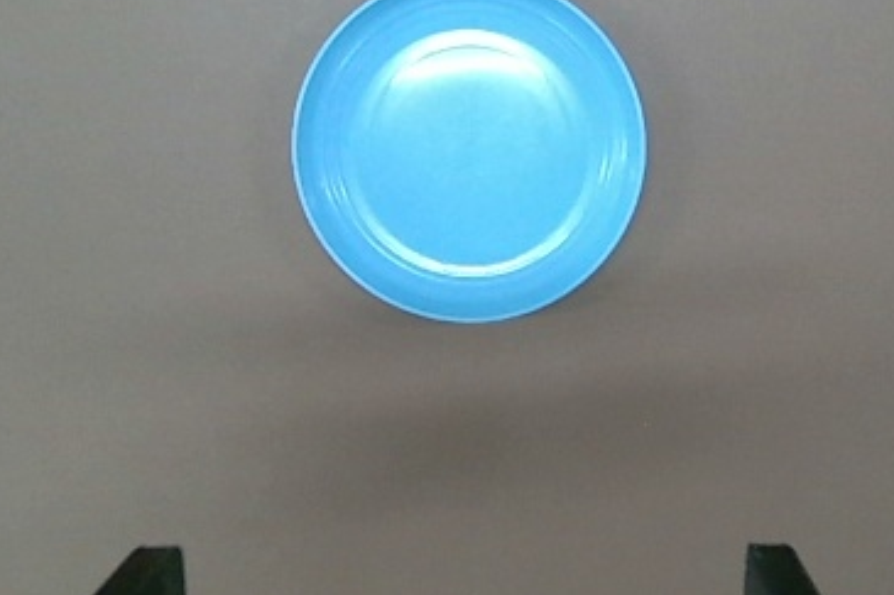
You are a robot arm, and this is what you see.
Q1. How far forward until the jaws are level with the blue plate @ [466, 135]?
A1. 0.39 metres

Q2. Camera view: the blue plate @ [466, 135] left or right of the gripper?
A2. left

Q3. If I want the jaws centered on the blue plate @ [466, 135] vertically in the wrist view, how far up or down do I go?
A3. up: 0.07 metres

